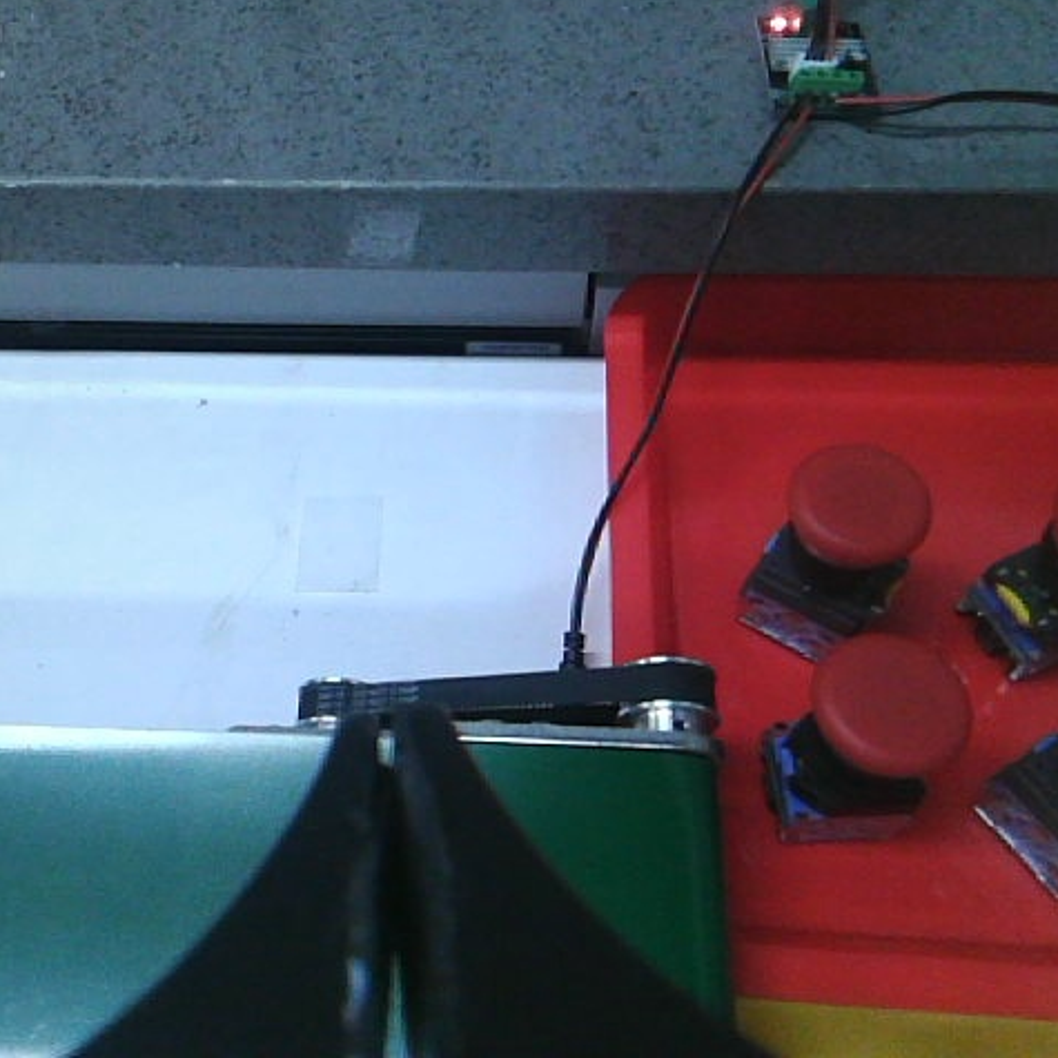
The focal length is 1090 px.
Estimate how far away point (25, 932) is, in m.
0.270
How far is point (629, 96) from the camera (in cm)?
37.6
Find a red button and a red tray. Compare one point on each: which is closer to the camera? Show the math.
Red button: at (887, 700), depth ≈ 27.4 cm
Red tray: at (972, 377), depth ≈ 41.3 cm
Comparison: 27.4 < 41.3
Answer: red button
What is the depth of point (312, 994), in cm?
6.7
